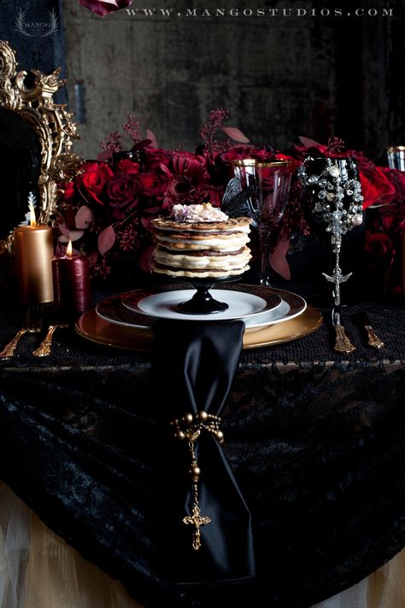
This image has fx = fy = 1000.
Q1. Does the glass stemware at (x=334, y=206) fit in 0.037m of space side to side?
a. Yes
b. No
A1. b

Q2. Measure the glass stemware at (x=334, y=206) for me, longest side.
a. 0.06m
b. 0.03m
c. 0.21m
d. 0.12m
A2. c

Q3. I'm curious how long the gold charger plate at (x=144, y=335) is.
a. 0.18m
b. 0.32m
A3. b

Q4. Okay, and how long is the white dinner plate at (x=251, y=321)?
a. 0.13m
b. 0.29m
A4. b

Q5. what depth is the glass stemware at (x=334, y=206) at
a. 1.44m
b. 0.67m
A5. a

